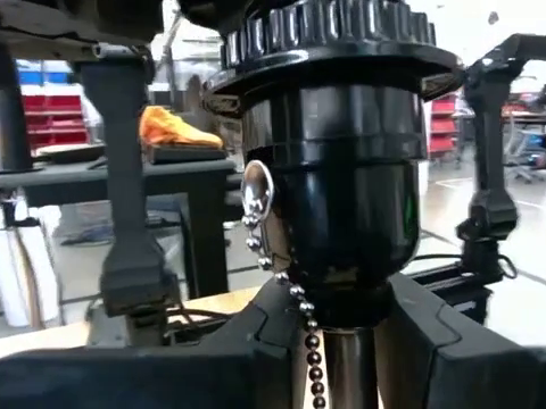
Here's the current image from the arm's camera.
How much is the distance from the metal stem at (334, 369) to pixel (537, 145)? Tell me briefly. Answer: About 5826 mm, straight-line.
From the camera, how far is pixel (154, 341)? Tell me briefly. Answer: It's 492 mm away.
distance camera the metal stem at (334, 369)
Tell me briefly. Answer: Somewhere near 82 mm.
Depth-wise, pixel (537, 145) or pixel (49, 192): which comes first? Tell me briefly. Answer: Pixel (49, 192).
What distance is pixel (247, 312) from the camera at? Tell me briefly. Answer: Somewhere near 71 mm.
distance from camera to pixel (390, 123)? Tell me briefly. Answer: Looks like 73 mm.
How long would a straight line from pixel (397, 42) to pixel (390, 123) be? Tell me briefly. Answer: About 15 mm apart.
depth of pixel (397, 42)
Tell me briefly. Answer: That's 69 mm.
